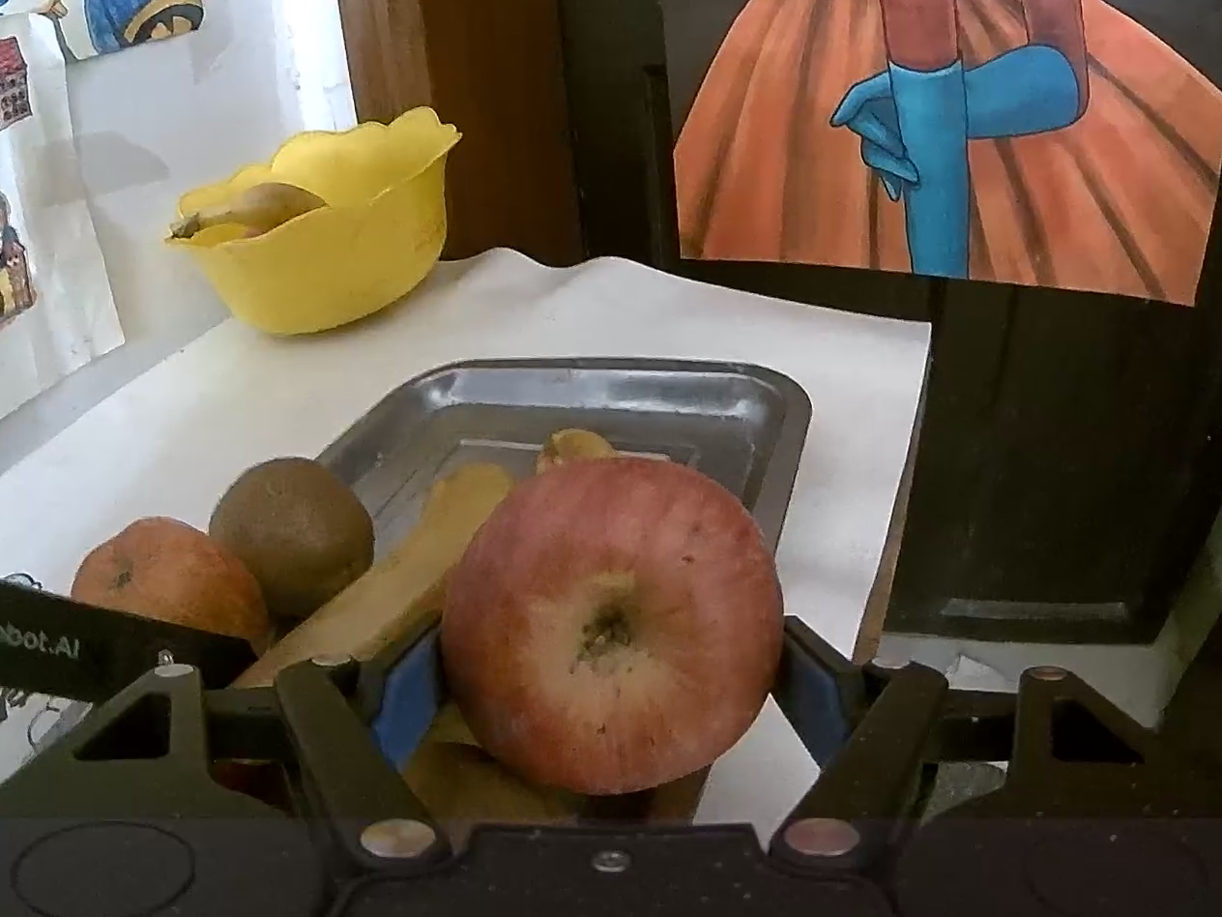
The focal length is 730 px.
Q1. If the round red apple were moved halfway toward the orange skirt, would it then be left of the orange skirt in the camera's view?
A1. yes

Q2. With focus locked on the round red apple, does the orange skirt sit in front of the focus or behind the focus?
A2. behind the focus

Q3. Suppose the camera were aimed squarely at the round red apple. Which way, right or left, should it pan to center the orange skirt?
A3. right

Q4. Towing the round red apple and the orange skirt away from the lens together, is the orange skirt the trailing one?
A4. no

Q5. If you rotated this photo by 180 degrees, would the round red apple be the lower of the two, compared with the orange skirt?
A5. no

